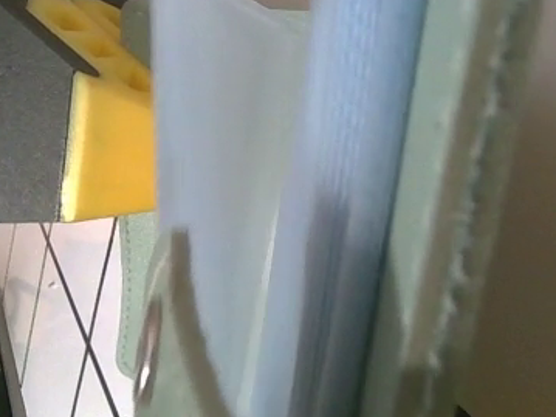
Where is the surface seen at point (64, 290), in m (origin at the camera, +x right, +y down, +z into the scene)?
(-0.104, 0.040, 0.293)

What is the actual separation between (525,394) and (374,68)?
0.175 feet

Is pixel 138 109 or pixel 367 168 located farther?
pixel 138 109

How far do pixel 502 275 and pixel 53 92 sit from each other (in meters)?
0.098

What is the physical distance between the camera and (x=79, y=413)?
25.6 centimetres

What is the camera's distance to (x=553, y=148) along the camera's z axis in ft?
0.278

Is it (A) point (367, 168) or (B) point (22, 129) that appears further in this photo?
(B) point (22, 129)

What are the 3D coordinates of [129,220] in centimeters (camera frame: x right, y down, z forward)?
(-4.8, 0.4, 19.8)

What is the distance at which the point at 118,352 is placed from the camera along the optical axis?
219 millimetres

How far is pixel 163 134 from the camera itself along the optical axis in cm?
13.9

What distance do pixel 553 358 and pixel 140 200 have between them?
0.095 meters

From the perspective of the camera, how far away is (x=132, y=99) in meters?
0.134

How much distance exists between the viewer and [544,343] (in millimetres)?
83

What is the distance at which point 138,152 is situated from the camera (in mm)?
139

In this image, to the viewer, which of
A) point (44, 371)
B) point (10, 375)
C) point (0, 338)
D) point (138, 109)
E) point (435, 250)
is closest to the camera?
point (435, 250)

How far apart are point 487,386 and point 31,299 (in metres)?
0.321

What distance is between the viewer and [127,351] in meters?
0.211

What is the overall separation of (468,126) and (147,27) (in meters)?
0.126

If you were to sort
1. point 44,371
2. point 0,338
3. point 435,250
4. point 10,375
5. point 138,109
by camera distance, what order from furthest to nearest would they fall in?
point 0,338
point 10,375
point 44,371
point 138,109
point 435,250

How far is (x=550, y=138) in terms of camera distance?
0.085 metres

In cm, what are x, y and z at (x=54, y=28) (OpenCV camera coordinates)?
(-5.1, -4.1, 13.9)

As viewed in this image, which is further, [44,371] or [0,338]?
[0,338]
